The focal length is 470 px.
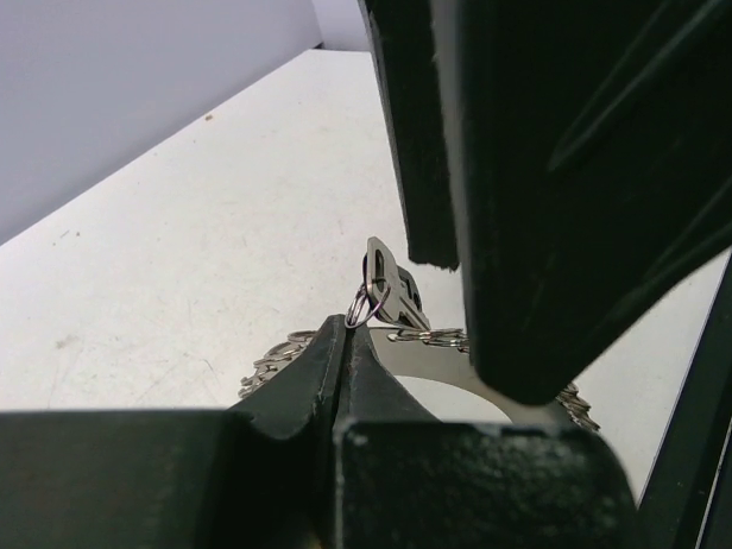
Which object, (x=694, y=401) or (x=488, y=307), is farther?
(x=694, y=401)

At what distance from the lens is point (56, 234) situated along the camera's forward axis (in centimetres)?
56.2

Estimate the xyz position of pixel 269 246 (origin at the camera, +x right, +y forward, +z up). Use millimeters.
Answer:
(-94, 455, 27)

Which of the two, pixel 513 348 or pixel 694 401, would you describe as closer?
pixel 513 348

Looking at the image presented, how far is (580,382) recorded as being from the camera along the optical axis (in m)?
0.29

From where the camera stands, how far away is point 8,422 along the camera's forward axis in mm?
33

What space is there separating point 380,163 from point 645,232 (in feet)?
1.55

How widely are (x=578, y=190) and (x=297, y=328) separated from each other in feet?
1.07

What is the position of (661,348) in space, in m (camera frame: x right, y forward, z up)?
(0.187, 0.294, -0.047)

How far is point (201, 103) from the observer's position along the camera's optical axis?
737mm

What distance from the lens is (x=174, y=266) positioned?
464 millimetres

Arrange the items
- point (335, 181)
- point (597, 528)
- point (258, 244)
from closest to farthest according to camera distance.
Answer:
point (597, 528) → point (258, 244) → point (335, 181)

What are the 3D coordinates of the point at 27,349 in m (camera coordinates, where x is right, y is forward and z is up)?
(-0.312, 0.423, -0.070)

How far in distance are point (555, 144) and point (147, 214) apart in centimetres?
56.6

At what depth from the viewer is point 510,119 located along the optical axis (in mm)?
61

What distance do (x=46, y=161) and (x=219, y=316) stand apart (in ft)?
1.28

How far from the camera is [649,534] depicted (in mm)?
230

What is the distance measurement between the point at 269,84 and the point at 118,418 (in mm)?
807

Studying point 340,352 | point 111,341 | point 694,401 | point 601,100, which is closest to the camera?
point 601,100

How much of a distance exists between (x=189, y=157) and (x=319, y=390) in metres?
0.62

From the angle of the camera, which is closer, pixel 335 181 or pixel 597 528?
pixel 597 528

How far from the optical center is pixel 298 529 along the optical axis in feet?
0.21

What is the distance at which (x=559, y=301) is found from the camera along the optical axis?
2.68 inches
